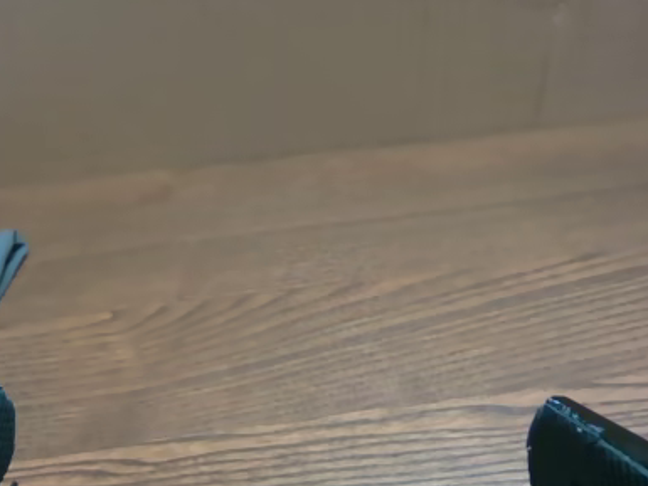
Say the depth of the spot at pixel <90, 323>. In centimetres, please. 38
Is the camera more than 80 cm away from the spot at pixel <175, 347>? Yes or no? no
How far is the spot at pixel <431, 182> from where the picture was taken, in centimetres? 55
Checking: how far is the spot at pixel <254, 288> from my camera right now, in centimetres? 41
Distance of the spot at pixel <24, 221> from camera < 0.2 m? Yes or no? no
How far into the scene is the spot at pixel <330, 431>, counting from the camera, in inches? 12
